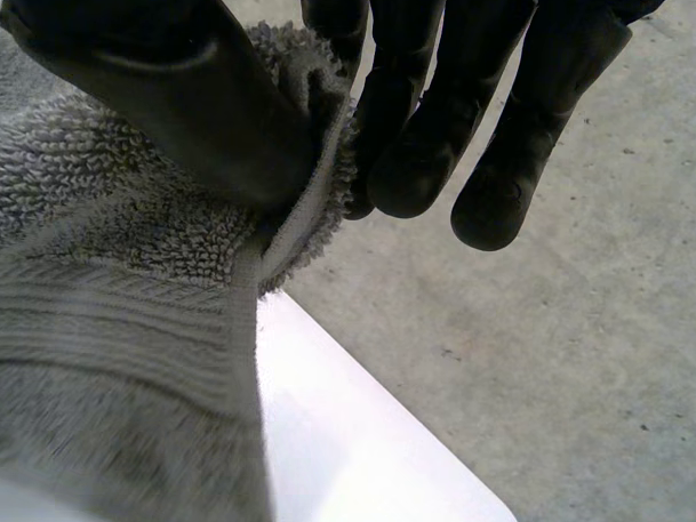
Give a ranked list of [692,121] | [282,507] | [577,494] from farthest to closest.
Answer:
1. [577,494]
2. [692,121]
3. [282,507]

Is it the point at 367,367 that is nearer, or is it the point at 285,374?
the point at 285,374

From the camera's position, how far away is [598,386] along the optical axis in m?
0.571

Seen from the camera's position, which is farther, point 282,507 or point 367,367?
point 367,367

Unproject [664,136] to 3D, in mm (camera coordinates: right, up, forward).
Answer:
(361, 142, 509)

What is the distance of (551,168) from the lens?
1.820 feet

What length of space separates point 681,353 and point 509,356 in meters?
0.194

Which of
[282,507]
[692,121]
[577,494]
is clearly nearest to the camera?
[282,507]

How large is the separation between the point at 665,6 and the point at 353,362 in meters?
0.579

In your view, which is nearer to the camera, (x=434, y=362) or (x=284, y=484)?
(x=284, y=484)

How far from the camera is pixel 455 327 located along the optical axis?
0.624 metres

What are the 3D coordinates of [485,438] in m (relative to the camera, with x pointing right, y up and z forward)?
(0.191, -0.247, 0.632)

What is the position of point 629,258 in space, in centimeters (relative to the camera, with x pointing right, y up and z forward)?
(33.7, 0.3, 53.9)

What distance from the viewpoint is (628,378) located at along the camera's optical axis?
0.558 meters

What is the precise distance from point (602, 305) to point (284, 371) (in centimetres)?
40.2

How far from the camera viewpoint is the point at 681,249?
20.42 inches

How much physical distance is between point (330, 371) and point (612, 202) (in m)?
0.413

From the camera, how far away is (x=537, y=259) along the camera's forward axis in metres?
0.575

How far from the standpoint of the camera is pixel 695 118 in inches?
19.58

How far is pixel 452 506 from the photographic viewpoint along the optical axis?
55.1 cm

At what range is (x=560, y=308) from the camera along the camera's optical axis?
1.883 feet

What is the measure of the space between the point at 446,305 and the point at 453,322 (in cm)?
2.5

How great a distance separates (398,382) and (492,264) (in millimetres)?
220
